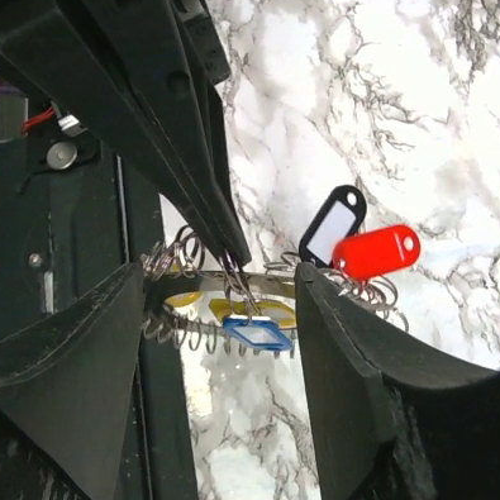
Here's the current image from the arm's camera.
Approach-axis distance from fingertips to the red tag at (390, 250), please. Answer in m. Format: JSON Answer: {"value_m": 0.053}
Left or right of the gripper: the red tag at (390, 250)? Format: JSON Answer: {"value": "right"}
